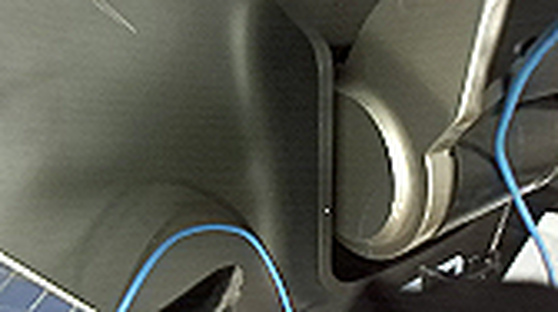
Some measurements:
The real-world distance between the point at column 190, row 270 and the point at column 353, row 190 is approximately 11.7 centimetres.
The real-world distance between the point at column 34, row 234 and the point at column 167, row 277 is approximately 7.5 centimetres.
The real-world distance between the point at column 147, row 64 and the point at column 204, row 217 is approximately 9.8 centimetres.
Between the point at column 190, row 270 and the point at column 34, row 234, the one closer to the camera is the point at column 34, row 234.
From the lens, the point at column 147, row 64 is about 16.8 centimetres away.
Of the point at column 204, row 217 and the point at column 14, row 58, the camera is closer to the point at column 14, row 58.
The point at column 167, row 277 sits 18.7 centimetres from the camera.
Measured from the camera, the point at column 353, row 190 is 18.4 centimetres away.
